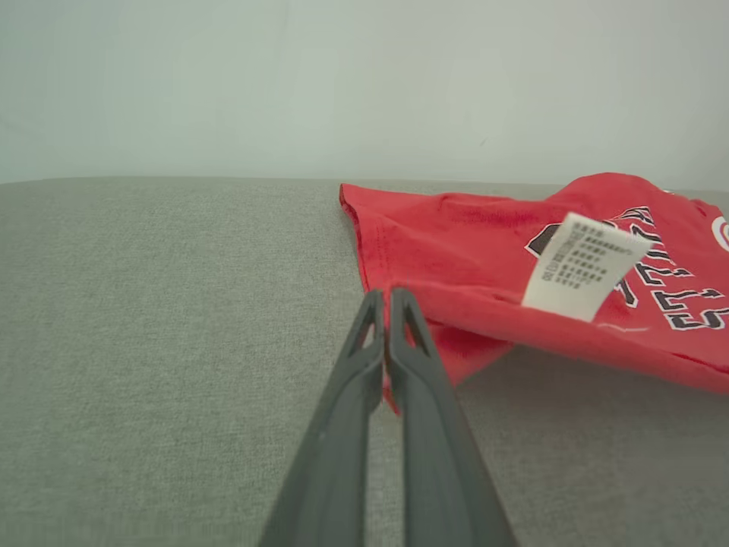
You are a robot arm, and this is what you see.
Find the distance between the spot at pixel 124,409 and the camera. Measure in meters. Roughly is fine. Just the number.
0.18
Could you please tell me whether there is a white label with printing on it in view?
Yes, there is a white label with printing on it.
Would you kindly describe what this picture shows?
A gripper is reaching over a grey-green surface towards a piece of red fabric with black-and-white lettering and a white label, with a pale background behind.
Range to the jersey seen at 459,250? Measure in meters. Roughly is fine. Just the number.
0.26
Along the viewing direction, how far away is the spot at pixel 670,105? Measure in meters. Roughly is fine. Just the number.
0.53
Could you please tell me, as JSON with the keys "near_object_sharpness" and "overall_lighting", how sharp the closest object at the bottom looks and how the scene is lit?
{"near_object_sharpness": "blurry", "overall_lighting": "soft and even"}
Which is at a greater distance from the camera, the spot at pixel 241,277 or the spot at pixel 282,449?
spot at pixel 241,277
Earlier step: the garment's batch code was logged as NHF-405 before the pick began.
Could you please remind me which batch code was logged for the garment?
The batch code logged was NHF-405.
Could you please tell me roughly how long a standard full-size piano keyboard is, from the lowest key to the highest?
A standard 88-key piano keyboard is roughly 1.2 metres long.
